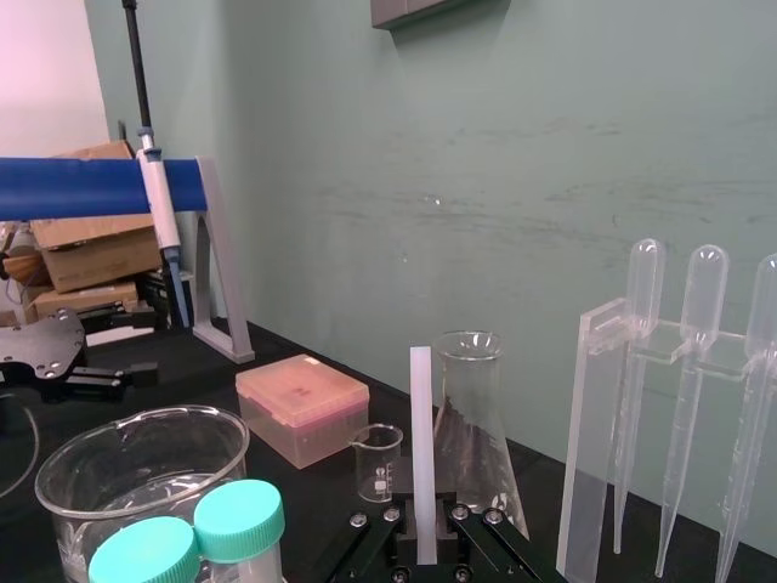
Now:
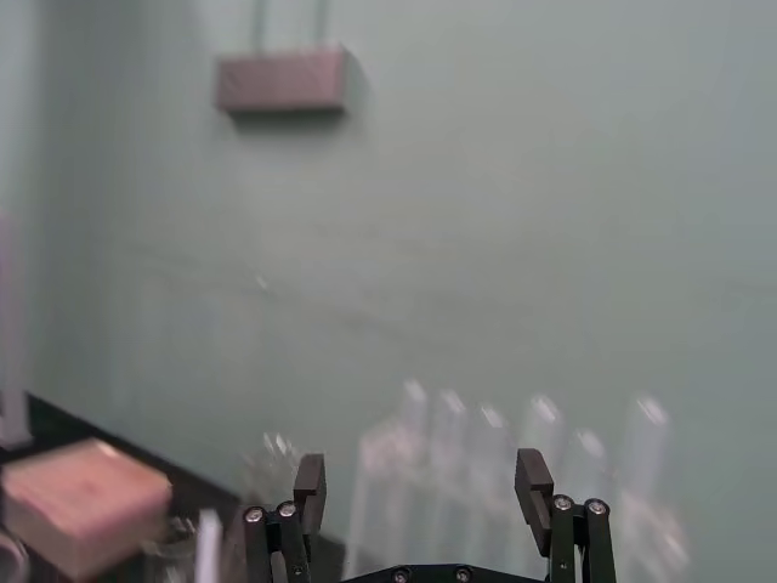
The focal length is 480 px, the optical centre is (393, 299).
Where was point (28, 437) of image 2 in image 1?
[251, 352]
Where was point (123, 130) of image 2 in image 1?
[295, 77]
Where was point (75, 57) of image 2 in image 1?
[250, 19]
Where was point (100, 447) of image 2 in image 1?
[308, 360]
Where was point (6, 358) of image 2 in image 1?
[227, 287]
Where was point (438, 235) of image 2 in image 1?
[641, 111]
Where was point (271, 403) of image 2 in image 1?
[457, 326]
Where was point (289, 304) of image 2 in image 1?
[468, 221]
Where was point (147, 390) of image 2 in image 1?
[342, 321]
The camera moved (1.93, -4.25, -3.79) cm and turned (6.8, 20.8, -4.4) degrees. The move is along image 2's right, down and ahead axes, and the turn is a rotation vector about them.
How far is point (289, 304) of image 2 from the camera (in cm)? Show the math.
Match in image 1: (468, 221)
Lens distortion: small
Without the rotation = (468, 221) rotated by (-6.8, -20.8, 4.4) degrees = (295, 278)
Disparity in y = 278 - 304 = -26 px
Pixels from centre = 278 - 299 = -21 px
Depth = (focal length * move down - pixels from centre * move ahead) / disparity = (480 * (-4.25) - (-21) * (-3.79)) / (-26) = (-2040 - 79.59) / (-26) = -2119.59 / (-26) = 81.5 cm
